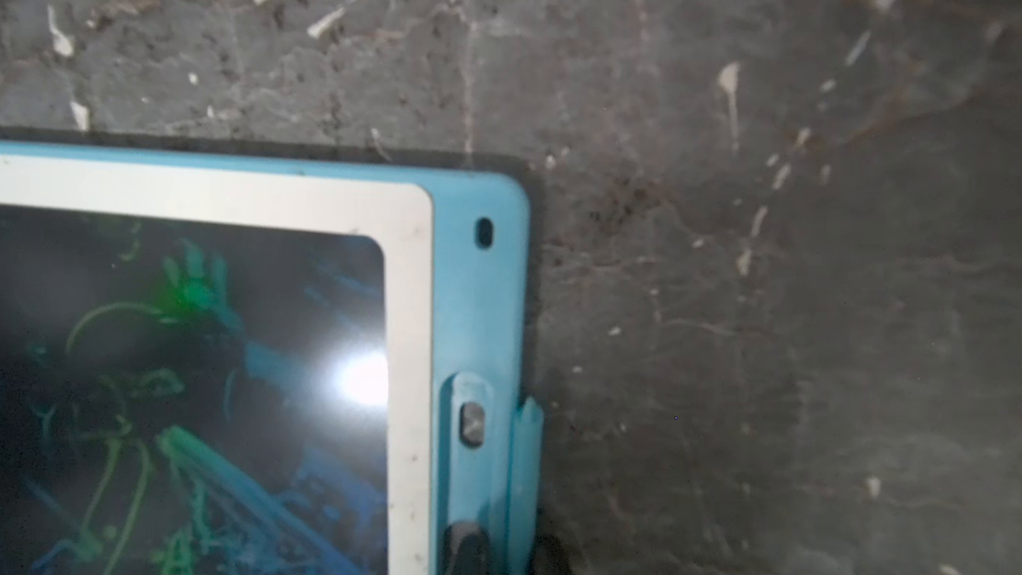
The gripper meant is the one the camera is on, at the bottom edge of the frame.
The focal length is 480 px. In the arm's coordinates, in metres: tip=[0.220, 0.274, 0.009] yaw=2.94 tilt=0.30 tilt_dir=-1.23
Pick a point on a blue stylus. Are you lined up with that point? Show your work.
Blue stylus: at (522, 469)
Going straight down, the gripper lands at: (526, 557)
Error right in the image ~ -0.001 m
Error up in the image ~ 0.020 m
Image right, in the arm's axes = (cos(yaw), sin(yaw)) = (cos(2.94), sin(2.94)) = (-0.980, 0.200)
Image up, in the arm's axes = (-sin(yaw), cos(yaw)) = (-0.200, -0.980)
Move = error right * image right + error up * image up = -0.001 * (-0.980, 0.200) + 0.020 * (-0.200, -0.980) = (-0.003, -0.020) m
Target = tip + move = (0.220, 0.274) + (-0.003, -0.020) = (0.217, 0.254) m
Distance to move = sqrt((-0.003)**2 + (-0.020)**2) = 0.02022 m
Lined up (within 0.02 m)? 0.02022 >= 0.02, so no
